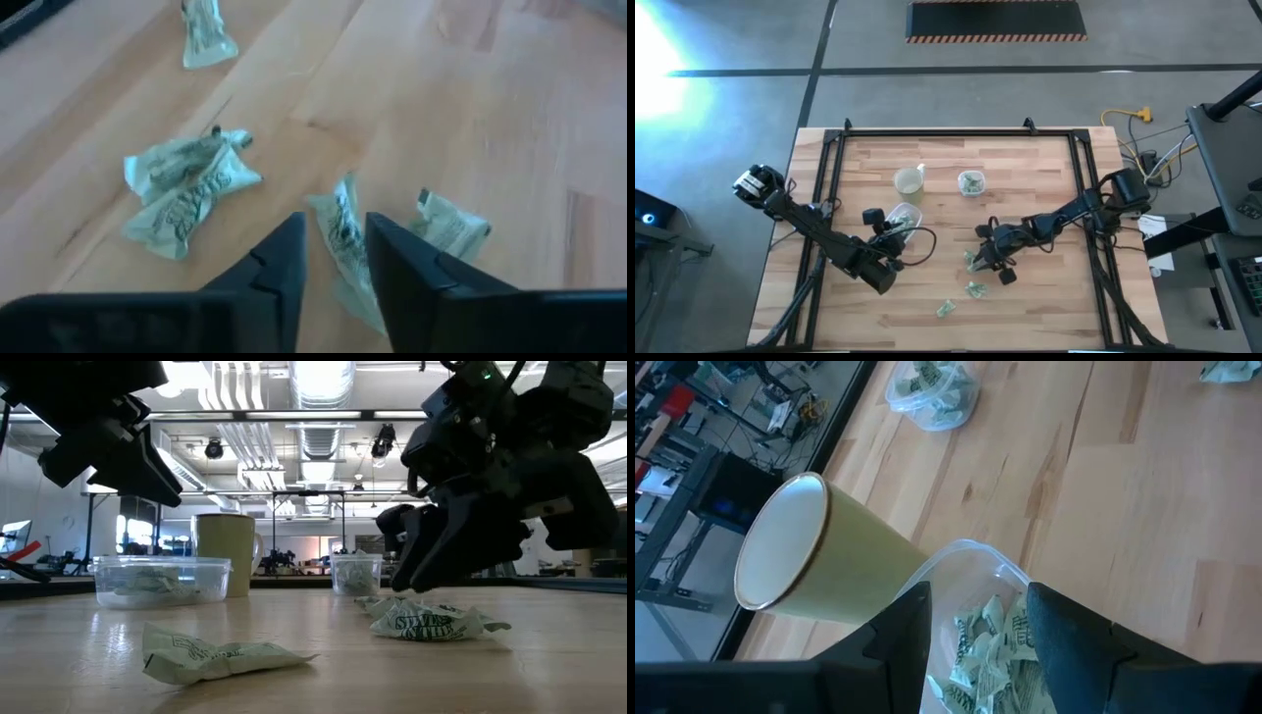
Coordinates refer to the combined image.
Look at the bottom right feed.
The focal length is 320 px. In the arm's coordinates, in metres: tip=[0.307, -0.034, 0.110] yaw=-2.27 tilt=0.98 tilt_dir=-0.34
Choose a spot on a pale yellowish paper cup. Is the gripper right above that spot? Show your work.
Pale yellowish paper cup: at (811, 561)
Where the gripper would land: (1054, 654)
Offset right in the image ≈ -0.101 m
Offset up in the image ≈ 0.039 m
Image right, in the arm's axes = (cos(yaw), sin(yaw)) = (cos(-2.27), sin(-2.27)) = (-0.644, -0.765)
Image up, in the arm's axes = (-sin(yaw), cos(yaw)) = (0.765, -0.644)
Move = offset right · image right + offset up · image up = -0.101 · (-0.644, -0.765) + 0.039 · (0.765, -0.644) = (0.095, 0.052) m
New position = tip + move = (0.307, -0.034) + (0.095, 0.052) = (0.402, 0.018) m
Length of the move = √(0.095² + 0.052²) = 0.108 m
Lined up (within 0.02 m)? 0.108 ≥ 0.02, so no
